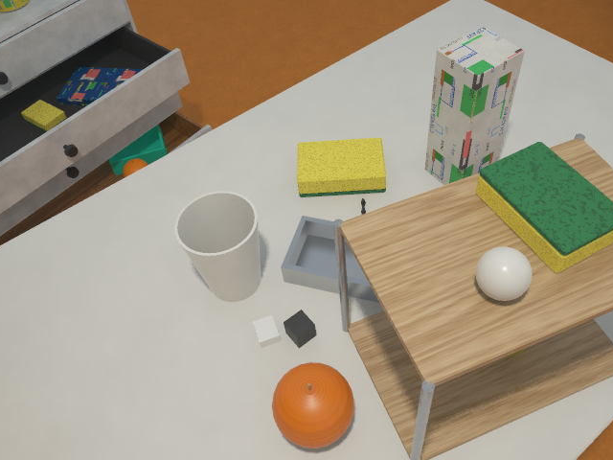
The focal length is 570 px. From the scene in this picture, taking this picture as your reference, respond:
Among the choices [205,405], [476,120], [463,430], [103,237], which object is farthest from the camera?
[103,237]

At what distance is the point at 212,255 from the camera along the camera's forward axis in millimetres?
576

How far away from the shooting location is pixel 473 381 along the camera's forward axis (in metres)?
0.575

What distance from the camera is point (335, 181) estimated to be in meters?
0.737

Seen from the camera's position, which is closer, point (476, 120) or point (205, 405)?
point (205, 405)

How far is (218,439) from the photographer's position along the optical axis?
1.873 ft

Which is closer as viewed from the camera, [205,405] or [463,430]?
[463,430]

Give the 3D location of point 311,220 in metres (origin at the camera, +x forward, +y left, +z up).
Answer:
(0.696, -0.007, 0.011)

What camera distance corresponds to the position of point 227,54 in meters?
2.067

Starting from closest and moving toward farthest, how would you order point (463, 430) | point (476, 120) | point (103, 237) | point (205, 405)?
point (463, 430) → point (205, 405) → point (476, 120) → point (103, 237)

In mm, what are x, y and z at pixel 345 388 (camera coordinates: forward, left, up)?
(530, -36, -147)

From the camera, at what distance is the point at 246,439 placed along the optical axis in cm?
56.8

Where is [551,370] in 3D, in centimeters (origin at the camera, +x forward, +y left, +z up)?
(57.5, -24.8, -14.2)

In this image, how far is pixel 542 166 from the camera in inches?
18.51

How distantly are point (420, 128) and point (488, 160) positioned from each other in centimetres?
13.4

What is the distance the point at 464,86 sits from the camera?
2.033ft

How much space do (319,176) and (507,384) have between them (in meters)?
0.335

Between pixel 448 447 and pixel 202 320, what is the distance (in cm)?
29.8

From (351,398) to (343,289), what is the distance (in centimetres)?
10.3

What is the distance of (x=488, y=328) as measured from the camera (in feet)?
1.364

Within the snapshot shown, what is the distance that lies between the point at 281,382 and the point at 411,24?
70.5 cm

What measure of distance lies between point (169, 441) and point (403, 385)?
241 mm
